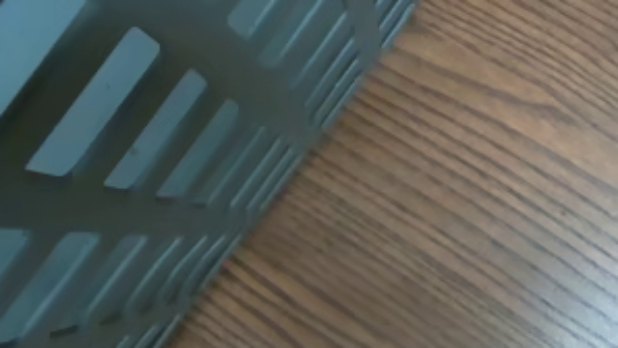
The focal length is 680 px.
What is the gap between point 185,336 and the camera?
0.297 meters

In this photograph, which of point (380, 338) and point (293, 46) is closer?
point (293, 46)

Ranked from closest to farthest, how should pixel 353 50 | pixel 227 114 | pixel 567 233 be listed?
pixel 227 114 < pixel 353 50 < pixel 567 233

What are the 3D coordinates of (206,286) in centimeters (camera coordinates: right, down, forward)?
(-4.3, 4.9, 29.7)

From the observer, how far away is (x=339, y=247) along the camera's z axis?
28.8 centimetres

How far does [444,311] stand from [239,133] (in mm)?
125

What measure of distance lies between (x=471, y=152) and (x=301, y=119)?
7.9cm

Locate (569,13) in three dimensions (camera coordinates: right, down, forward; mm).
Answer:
(111, -69, 281)

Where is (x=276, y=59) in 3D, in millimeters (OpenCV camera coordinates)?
(-8, -30, 187)

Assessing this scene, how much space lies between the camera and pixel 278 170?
275mm

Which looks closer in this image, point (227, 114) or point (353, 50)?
point (227, 114)

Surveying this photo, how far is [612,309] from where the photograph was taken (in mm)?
258

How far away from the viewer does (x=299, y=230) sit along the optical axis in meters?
0.293

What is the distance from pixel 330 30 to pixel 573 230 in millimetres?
135

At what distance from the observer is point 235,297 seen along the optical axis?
295 millimetres

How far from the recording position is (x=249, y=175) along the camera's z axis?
0.242 metres

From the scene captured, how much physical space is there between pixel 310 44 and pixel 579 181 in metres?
0.136

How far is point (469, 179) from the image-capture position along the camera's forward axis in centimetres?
28.0

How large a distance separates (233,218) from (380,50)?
0.305ft

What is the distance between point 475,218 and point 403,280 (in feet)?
0.132

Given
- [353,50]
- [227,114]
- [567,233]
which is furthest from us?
[567,233]

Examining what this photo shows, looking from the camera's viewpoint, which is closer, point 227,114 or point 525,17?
point 227,114

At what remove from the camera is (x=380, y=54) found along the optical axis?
0.947 ft
